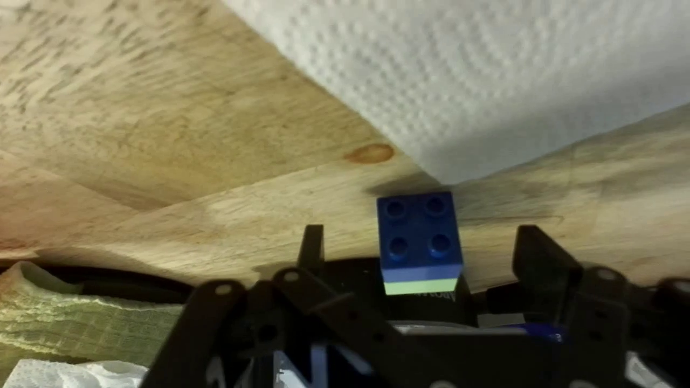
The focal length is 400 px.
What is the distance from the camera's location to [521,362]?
0.086 meters

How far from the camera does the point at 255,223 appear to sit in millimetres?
187

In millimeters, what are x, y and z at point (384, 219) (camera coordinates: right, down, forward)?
(15, 10, 163)

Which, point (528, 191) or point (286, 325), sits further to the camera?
point (528, 191)

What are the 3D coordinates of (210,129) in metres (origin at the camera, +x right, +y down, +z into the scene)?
(-0.042, -0.021, 0.122)

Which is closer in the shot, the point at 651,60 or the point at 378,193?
the point at 651,60

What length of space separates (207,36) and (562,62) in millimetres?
83

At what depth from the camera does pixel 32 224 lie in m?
0.180

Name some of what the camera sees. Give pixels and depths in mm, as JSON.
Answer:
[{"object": "paper towel", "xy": [485, 80], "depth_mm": 97}, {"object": "wooden counter", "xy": [162, 107], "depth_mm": 112}]

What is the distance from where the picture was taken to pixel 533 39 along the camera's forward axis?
0.085 meters

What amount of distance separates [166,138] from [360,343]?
88 mm

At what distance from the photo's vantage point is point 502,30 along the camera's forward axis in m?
0.083

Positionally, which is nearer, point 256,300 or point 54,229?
point 256,300

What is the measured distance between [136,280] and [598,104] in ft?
0.847

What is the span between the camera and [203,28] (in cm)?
8.9

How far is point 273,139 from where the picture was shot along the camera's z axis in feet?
0.422

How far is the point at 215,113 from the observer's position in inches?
4.54

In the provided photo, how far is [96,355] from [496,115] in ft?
0.904
